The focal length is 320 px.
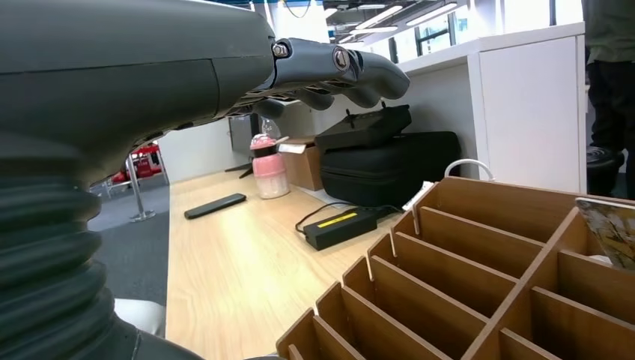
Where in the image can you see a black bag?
[390,160]

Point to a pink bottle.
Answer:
(268,166)

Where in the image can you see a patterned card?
(609, 229)

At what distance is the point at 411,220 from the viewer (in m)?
0.229

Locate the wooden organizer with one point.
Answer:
[464,285]

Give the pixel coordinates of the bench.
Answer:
(233, 271)

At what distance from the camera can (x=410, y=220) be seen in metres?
0.228

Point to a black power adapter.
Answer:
[337,226]
